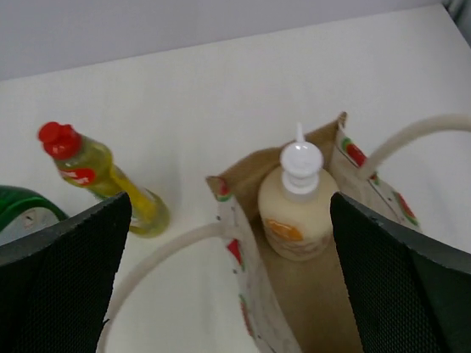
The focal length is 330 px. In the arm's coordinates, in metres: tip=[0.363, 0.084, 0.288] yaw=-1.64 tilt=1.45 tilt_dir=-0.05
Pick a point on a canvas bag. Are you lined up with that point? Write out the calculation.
Canvas bag: pixel (294, 304)
Going straight down, the gripper lands at: (263, 283)
Offset right in the picture ≈ 0.028 m
Offset up in the picture ≈ -0.006 m
Picture right, in the arm's axes = (cos(yaw), sin(yaw)) = (cos(-1.64), sin(-1.64)) = (-0.069, -0.998)
Picture up, in the arm's axes = (-sin(yaw), cos(yaw)) = (0.998, -0.069)
Move = offset right × picture right + offset up × picture up = 0.028 × (-0.069, -0.998) + (-0.006) × (0.998, -0.069) = (-0.008, -0.028) m
Target = tip + move = (0.363, 0.084) + (-0.008, -0.028) = (0.355, 0.056) m
Distance to move = √((-0.008)² + (-0.028)²) = 0.029 m
Lined up (within 0.02 m)? 0.029 ≥ 0.02, so no
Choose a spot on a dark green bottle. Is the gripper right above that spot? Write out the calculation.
Dark green bottle: pixel (2, 213)
Going straight down, the gripper lands at: (263, 283)
Offset right in the picture ≈ -0.246 m
Offset up in the picture ≈ 0.060 m
Picture right, in the arm's axes = (cos(yaw), sin(yaw)) = (cos(-1.64), sin(-1.64)) = (-0.069, -0.998)
Picture up, in the arm's axes = (-sin(yaw), cos(yaw)) = (0.998, -0.069)
Move = offset right × picture right + offset up × picture up = -0.246 × (-0.069, -0.998) + 0.060 × (0.998, -0.069) = (0.077, 0.241) m
Target = tip + move = (0.363, 0.084) + (0.077, 0.241) = (0.440, 0.325) m
Distance to move = √(0.077² + 0.241²) = 0.253 m
Lined up (within 0.02 m)? 0.253 ≥ 0.02, so no
